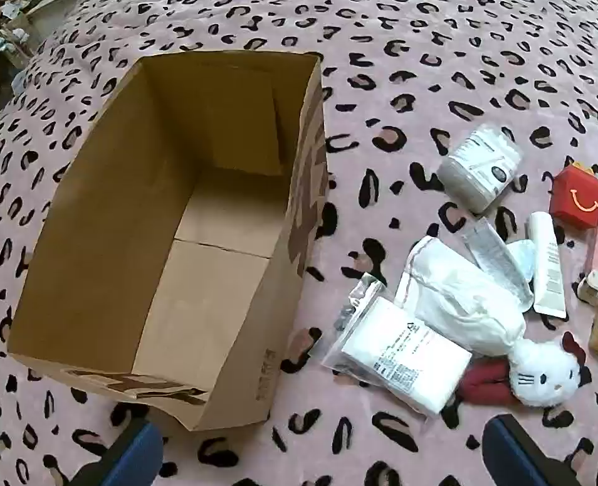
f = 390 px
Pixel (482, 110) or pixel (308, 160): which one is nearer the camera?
The nearer one is pixel (308, 160).
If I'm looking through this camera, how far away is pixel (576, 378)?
250 millimetres, roughly.
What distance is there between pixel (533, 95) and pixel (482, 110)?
I'd say 97 millimetres.
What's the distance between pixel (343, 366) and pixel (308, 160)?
It comes to 167 millimetres.
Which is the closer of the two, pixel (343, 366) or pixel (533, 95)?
Closer: pixel (343, 366)
